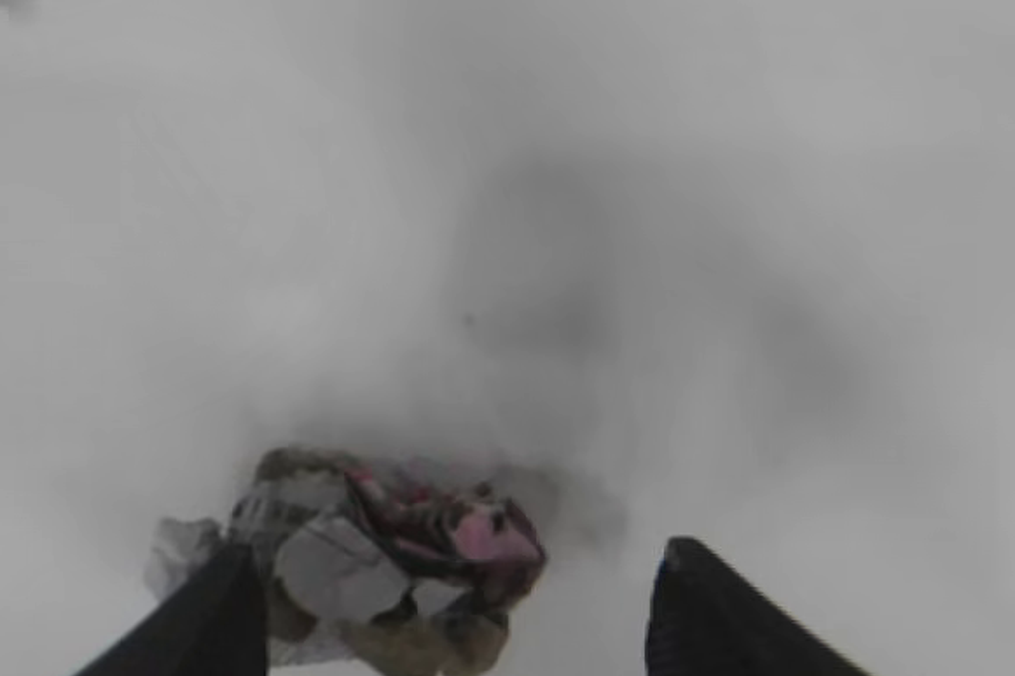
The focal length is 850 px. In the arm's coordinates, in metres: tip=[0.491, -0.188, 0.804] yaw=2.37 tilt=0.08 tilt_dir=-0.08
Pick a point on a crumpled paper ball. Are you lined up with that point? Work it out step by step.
Crumpled paper ball: pixel (360, 587)
Where the gripper would land: (451, 566)
Gap right in the picture ≈ -0.013 m
Gap up in the picture ≈ -0.001 m
Picture right, in the arm's axes = (cos(yaw), sin(yaw)) = (cos(2.37), sin(2.37)) = (-0.717, 0.697)
Picture up, in the arm's axes = (-sin(yaw), cos(yaw)) = (-0.697, -0.717)
Move = gap right × picture right + gap up × picture up = -0.013 × (-0.717, 0.697) + (-0.001) × (-0.697, -0.717) = (0.010, -0.008) m
Goal = tip + move = (0.491, -0.188) + (0.010, -0.008) = (0.501, -0.196) m
Length of the move = √(0.010² + (-0.008)²) = 0.013 m
Lined up (within 0.02 m)? 0.013 < 0.02, so yes
